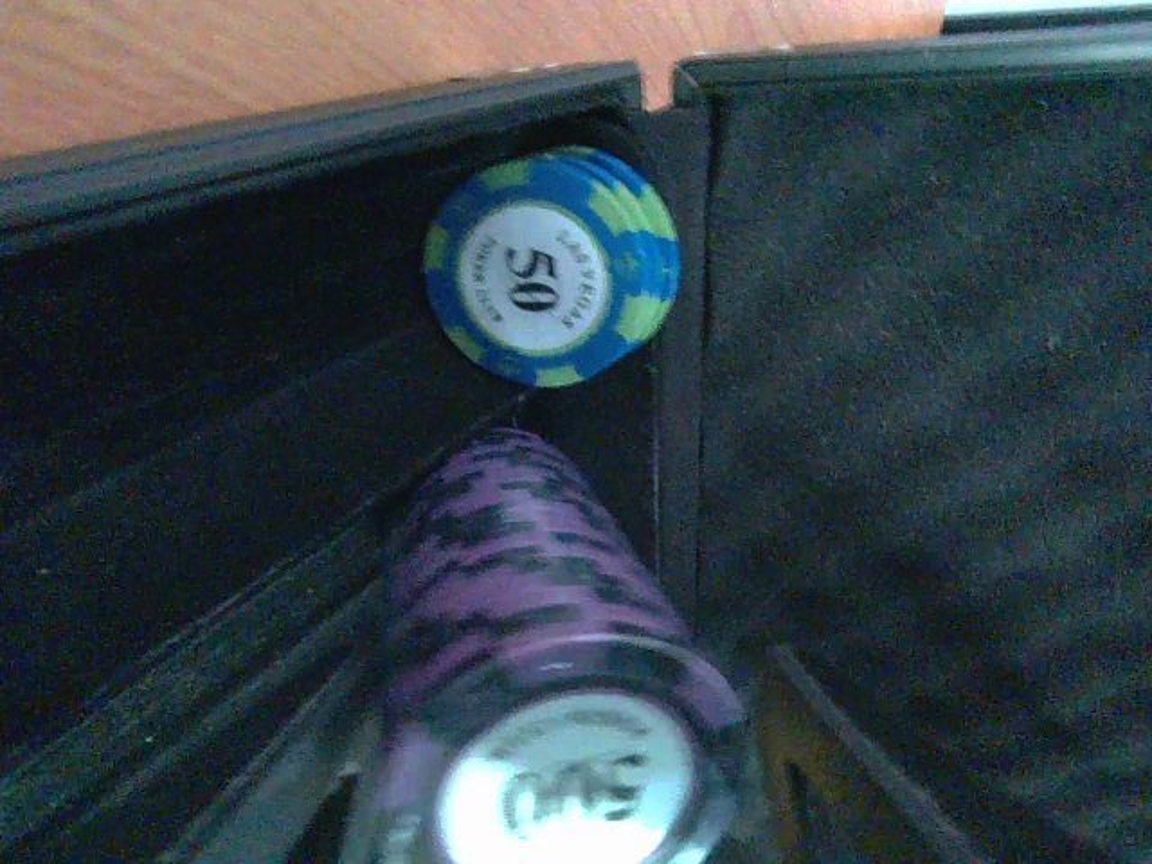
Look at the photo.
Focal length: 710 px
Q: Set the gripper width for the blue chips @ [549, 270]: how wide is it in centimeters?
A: 4.4 cm
